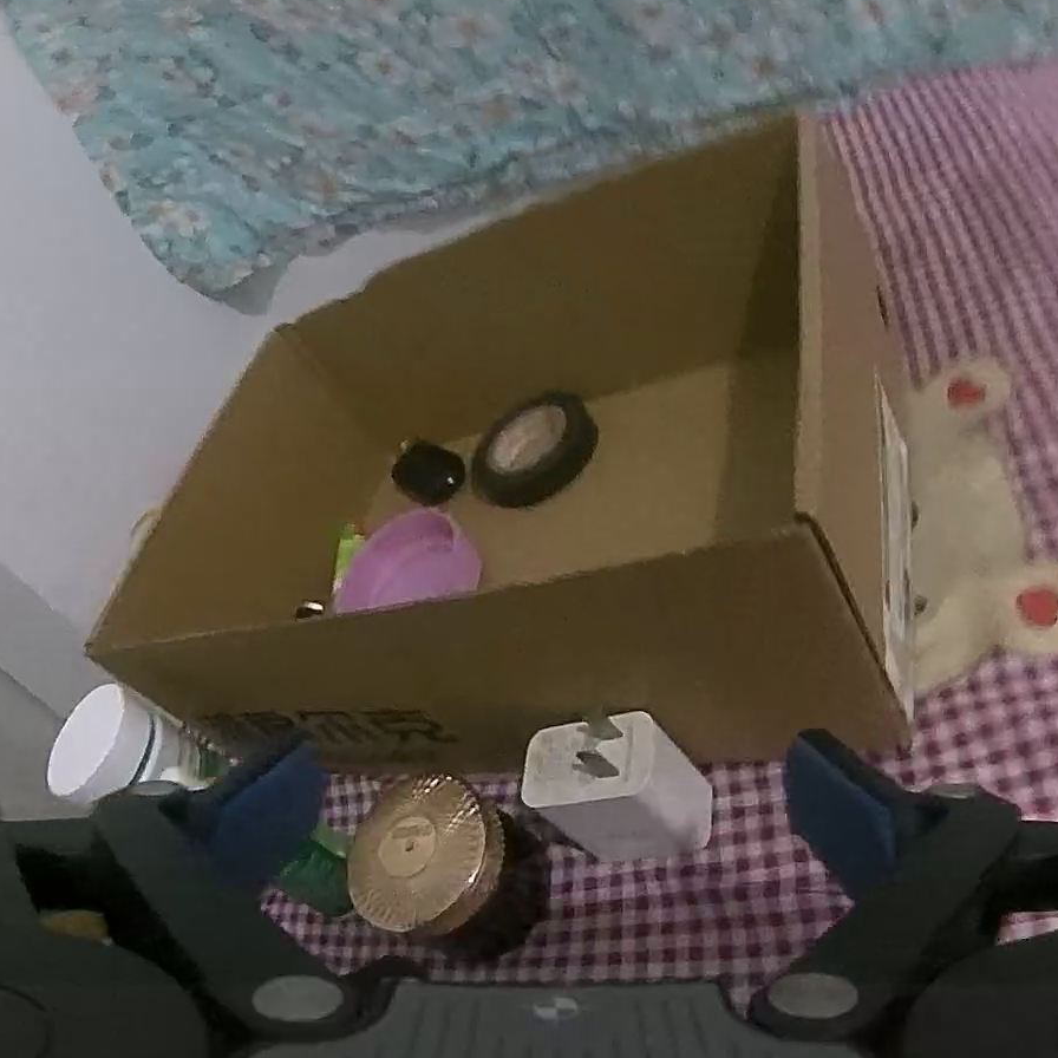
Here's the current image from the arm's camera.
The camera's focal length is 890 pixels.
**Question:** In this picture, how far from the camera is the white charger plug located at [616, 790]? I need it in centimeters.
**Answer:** Somewhere near 24.1 centimeters.

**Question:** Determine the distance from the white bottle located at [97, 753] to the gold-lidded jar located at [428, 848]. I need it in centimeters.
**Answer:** I get 13.0 centimeters.

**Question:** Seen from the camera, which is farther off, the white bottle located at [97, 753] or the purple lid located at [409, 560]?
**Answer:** The purple lid.

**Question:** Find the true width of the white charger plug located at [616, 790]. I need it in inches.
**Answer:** Maybe 2.3 inches.

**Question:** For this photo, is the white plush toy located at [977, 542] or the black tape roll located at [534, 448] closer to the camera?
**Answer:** The white plush toy is closer to the camera.

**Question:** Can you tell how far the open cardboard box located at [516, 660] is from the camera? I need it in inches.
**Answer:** Approximately 9.7 inches.

